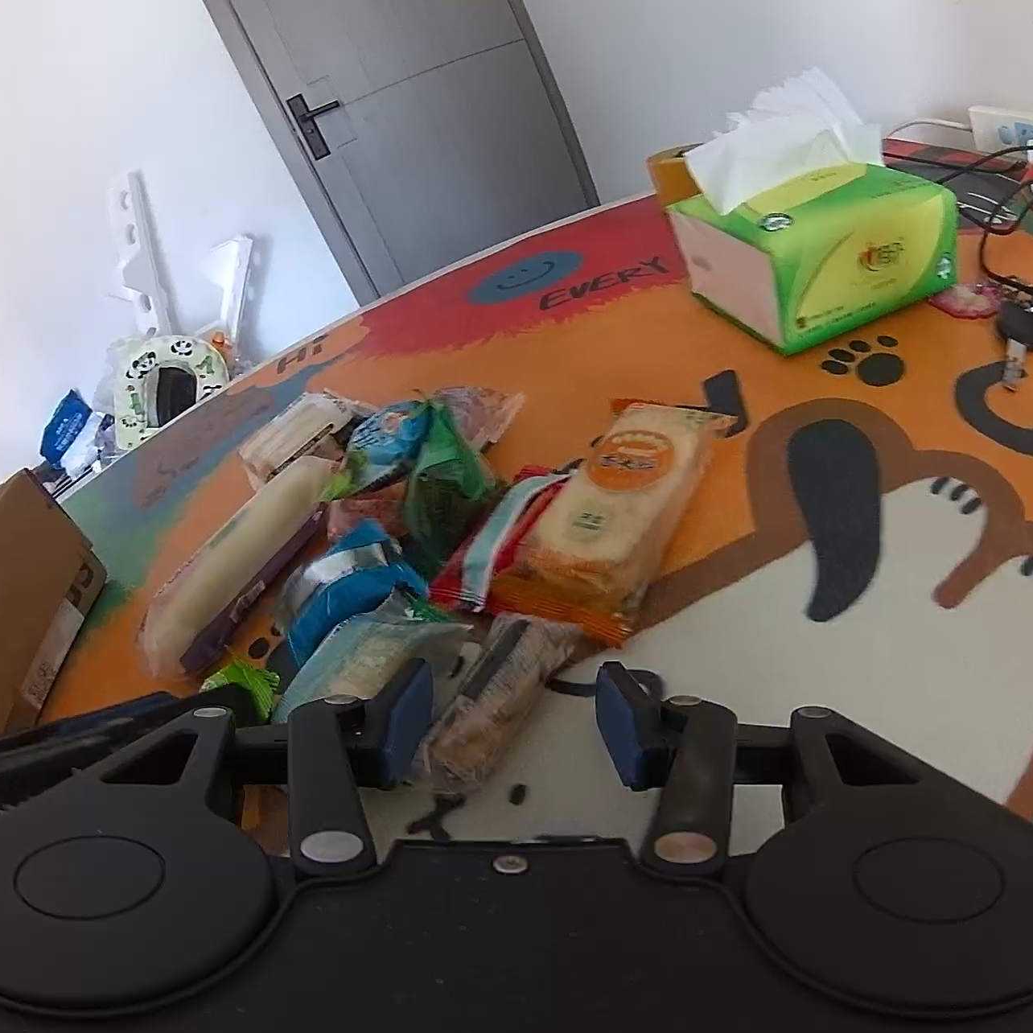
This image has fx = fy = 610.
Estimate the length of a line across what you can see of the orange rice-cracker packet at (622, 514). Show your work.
Actual span: about 4.0 cm
Opposite edges: (564, 486), (670, 537)
Span in pixels = sqrt((670 - 564)^2 + (537 - 486)^2) = 118 px
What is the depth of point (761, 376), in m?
0.25
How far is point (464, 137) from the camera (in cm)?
160.6
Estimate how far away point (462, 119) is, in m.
1.56
